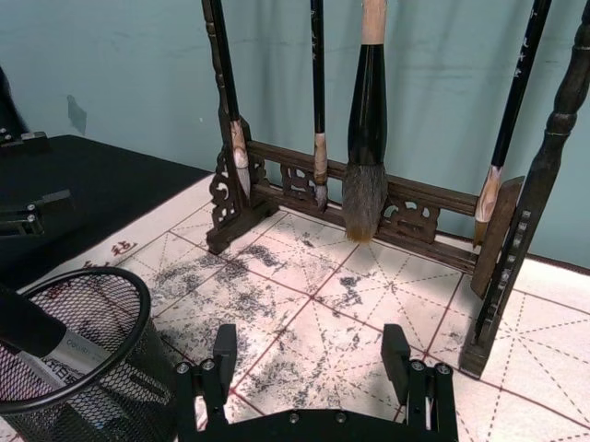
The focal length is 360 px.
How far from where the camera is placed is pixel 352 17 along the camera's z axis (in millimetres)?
327

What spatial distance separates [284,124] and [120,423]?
336 millimetres

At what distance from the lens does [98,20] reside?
1.674 ft

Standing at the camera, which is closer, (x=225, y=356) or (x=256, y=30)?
(x=225, y=356)

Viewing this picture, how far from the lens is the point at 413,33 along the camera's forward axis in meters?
0.307

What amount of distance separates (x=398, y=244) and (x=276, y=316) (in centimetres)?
11.5

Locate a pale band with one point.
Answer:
[79, 352]

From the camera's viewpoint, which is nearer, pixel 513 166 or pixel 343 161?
pixel 513 166

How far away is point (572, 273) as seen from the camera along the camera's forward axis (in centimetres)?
31.1

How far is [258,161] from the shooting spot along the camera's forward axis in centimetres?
34.4

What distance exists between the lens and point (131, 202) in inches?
18.55

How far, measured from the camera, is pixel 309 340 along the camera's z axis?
27.9cm

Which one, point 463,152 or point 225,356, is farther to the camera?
point 463,152

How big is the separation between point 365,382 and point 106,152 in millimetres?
572

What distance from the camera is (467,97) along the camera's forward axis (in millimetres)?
310

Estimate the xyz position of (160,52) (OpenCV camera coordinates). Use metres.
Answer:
(-0.175, -0.223, 0.478)

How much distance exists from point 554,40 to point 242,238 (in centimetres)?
31.4

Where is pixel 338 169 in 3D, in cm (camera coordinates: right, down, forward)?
(3.5, -3.9, 27.8)
